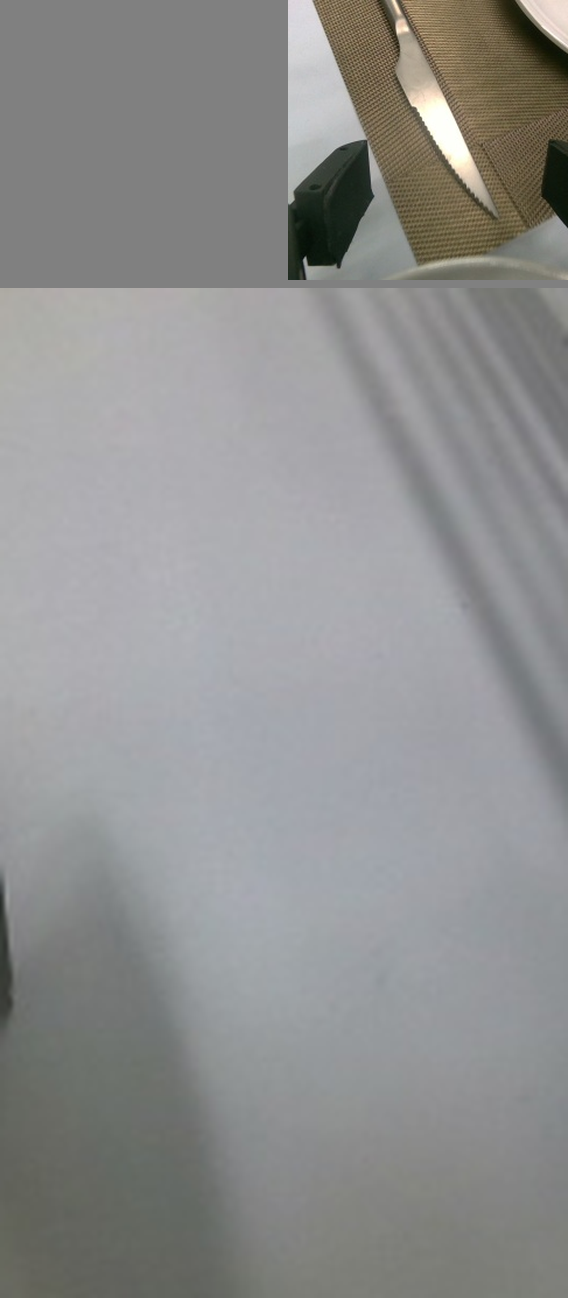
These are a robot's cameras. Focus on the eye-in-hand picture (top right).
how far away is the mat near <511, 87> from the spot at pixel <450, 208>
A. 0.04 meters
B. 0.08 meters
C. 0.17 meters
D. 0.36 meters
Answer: B. 0.08 meters
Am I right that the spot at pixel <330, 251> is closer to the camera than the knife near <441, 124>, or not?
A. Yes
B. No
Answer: A. Yes
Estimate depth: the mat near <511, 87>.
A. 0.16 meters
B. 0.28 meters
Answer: A. 0.16 meters
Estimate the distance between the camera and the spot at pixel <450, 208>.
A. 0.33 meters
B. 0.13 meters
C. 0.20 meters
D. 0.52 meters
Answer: B. 0.13 meters
